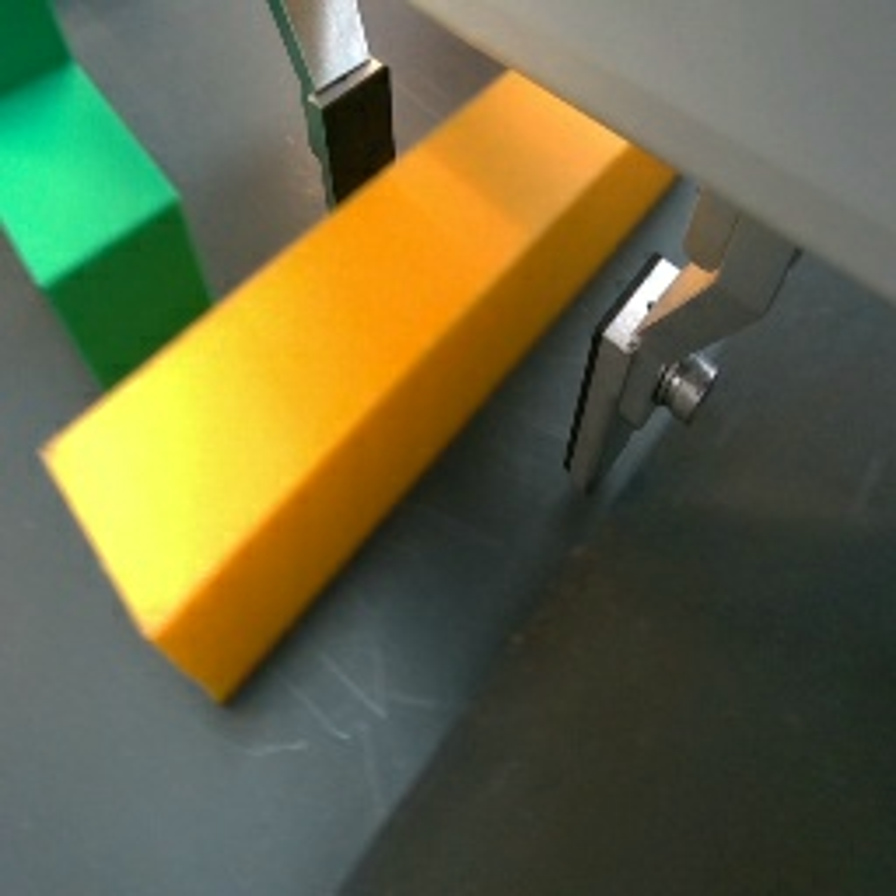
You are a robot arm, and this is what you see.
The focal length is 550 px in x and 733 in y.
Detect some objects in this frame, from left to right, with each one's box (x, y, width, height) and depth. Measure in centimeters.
1. green block: [0, 63, 210, 322], 11.2 cm
2. yellow rectangular block: [46, 74, 626, 626], 9.7 cm

